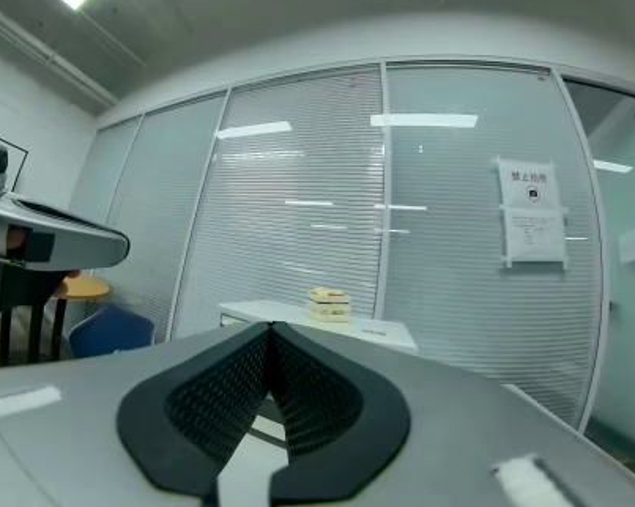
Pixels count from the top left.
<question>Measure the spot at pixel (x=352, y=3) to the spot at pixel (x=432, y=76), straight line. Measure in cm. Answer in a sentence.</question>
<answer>distance from the spot at pixel (x=352, y=3) to the spot at pixel (x=432, y=76) is roughly 99.5 cm</answer>
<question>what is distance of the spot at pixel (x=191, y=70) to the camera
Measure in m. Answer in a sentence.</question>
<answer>In camera coordinates, the spot at pixel (x=191, y=70) has a depth of 1.550 m.</answer>
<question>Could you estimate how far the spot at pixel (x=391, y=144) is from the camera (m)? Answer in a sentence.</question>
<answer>From where the picture was taken, the spot at pixel (x=391, y=144) is about 1.066 m away.</answer>
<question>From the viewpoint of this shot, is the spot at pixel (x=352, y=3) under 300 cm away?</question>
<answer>Yes.</answer>
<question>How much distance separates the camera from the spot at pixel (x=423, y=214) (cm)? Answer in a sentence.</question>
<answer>The spot at pixel (x=423, y=214) lies at roughly 100.1 cm from the camera.</answer>
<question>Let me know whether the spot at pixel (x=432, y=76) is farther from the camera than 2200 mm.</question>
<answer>No.</answer>
